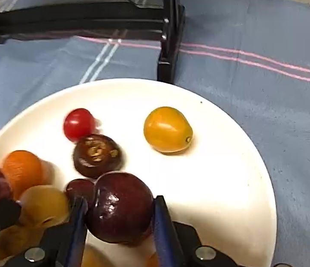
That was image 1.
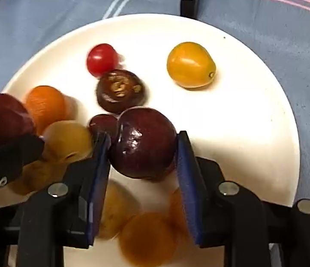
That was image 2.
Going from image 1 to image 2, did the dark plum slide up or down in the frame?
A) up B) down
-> A
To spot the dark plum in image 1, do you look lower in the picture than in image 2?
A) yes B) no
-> A
